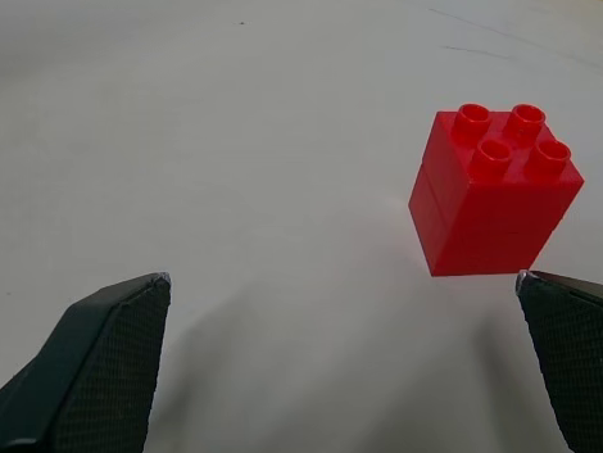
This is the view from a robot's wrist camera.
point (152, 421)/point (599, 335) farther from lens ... point (152, 421)
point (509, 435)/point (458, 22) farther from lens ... point (458, 22)
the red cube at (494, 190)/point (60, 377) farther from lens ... red cube at (494, 190)
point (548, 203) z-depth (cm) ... 12
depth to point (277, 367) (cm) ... 11
